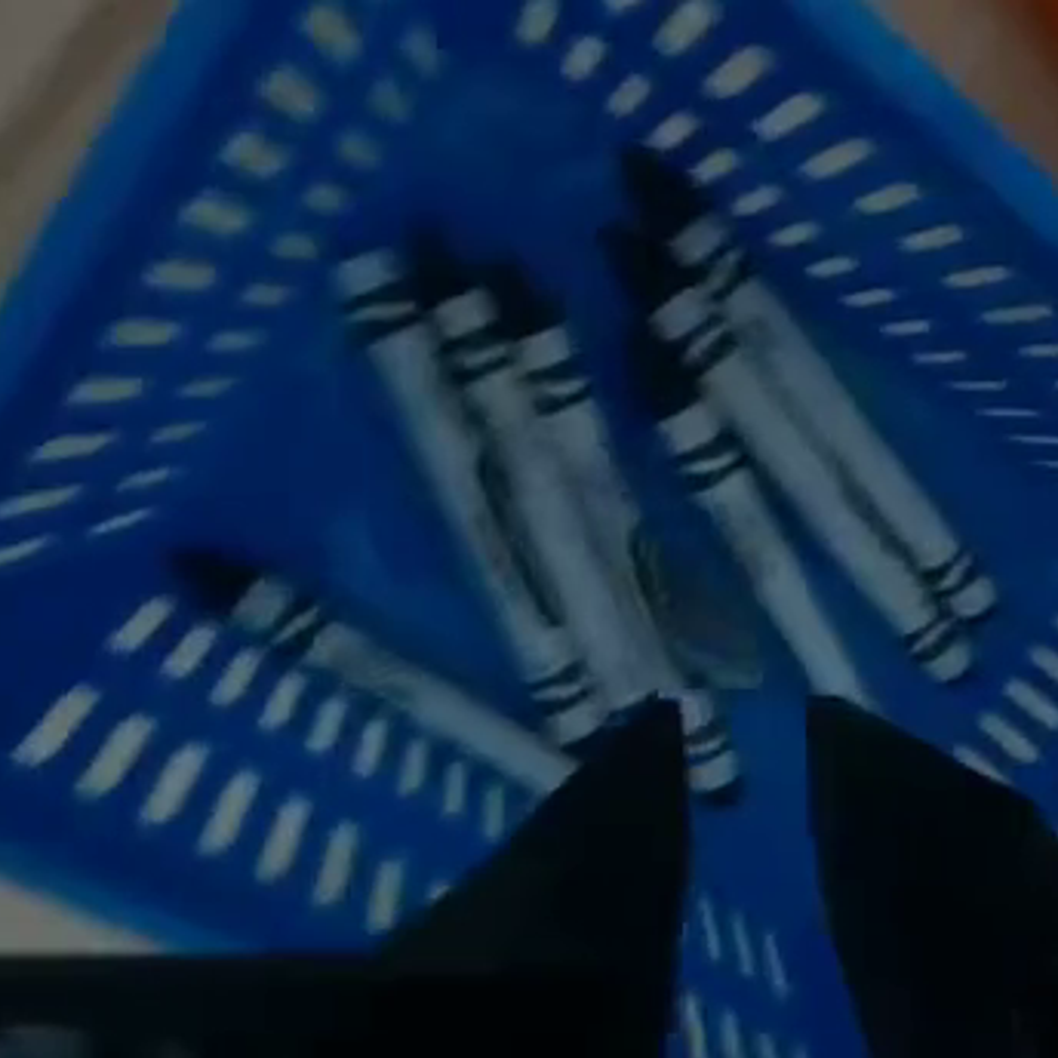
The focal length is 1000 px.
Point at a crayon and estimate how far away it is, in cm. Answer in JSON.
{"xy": [389, 324], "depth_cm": 13.9}
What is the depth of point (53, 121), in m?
0.130
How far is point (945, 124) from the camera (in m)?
0.093
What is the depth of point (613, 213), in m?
0.142
